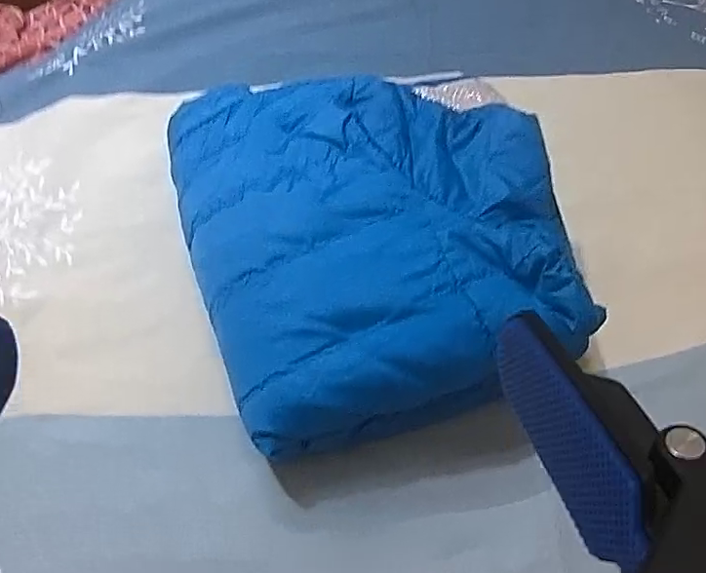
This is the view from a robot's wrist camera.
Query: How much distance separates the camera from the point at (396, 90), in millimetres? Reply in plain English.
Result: The z-distance from the camera to the point at (396, 90) is 446 millimetres.
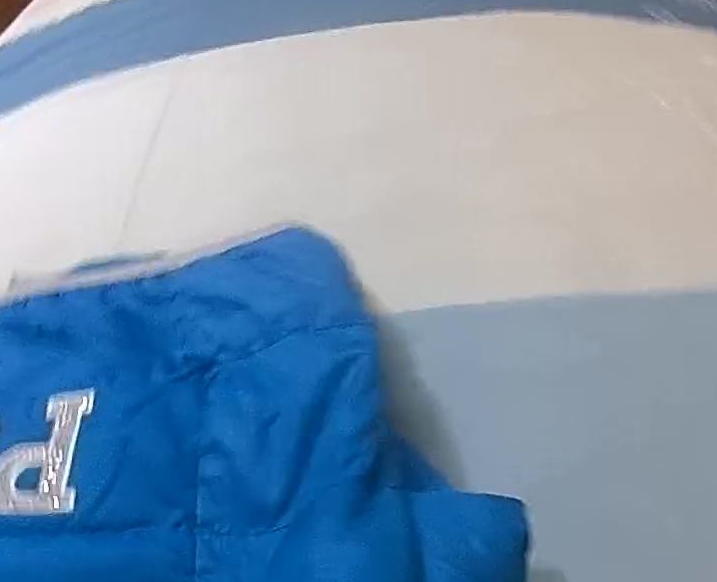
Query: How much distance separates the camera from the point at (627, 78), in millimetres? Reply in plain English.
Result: The z-distance from the camera to the point at (627, 78) is 434 millimetres.
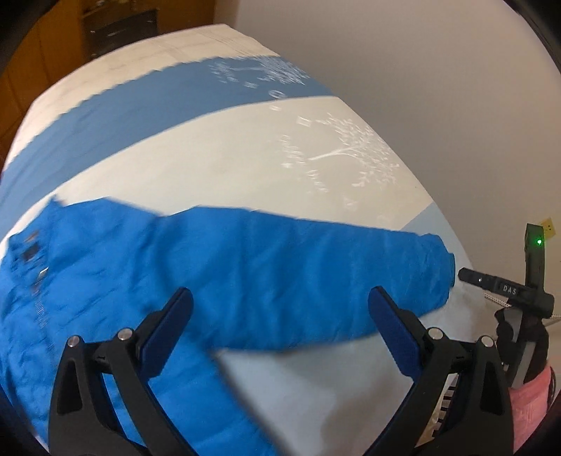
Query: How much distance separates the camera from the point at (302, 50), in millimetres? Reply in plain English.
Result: The z-distance from the camera to the point at (302, 50) is 511 millimetres.
